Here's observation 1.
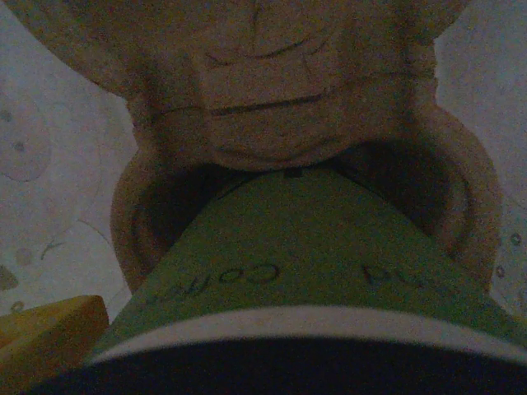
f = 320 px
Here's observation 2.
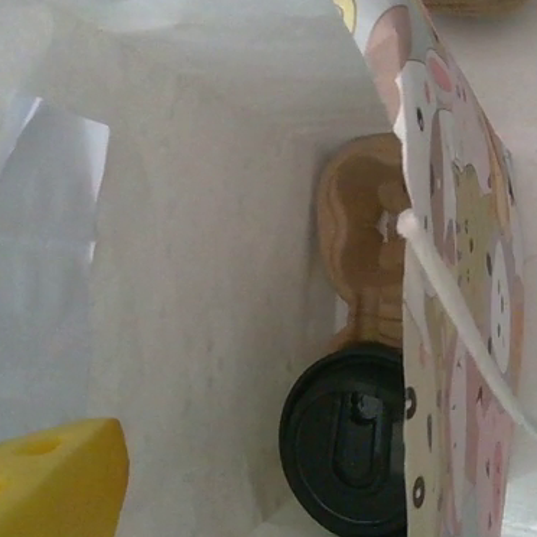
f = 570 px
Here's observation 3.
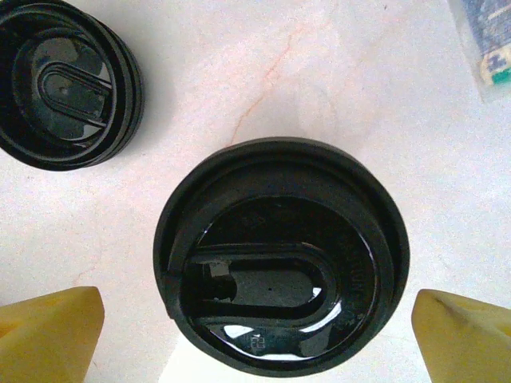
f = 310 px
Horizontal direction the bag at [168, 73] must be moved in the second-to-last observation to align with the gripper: right.
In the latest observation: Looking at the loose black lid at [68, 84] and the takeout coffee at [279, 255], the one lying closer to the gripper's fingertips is the takeout coffee.
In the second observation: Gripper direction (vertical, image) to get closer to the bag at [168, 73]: up.
